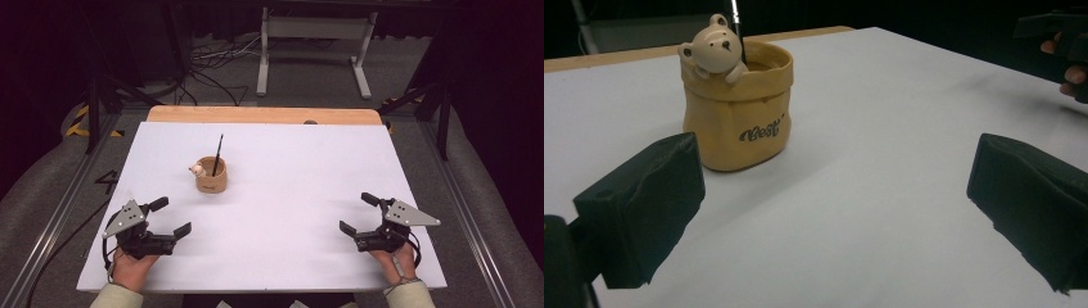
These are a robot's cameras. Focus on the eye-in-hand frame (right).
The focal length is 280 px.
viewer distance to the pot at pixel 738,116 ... 7.3 in.
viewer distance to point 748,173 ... 8.3 in.
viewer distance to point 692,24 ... 62.3 in.
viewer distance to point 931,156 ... 10.3 in.
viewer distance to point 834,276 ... 6.0 in.
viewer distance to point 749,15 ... 80.6 in.
